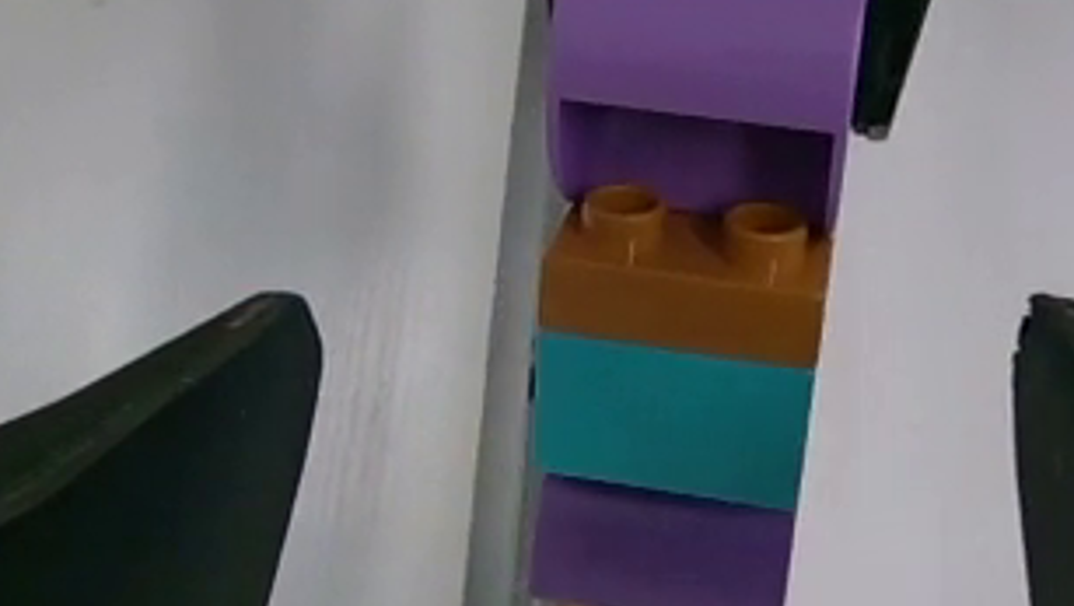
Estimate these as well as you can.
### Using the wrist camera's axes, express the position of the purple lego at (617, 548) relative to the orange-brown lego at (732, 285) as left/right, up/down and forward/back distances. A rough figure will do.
1 cm to the left, then 3 cm down, then 2 cm forward.

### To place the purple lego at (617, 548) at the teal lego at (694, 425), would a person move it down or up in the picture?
Up.

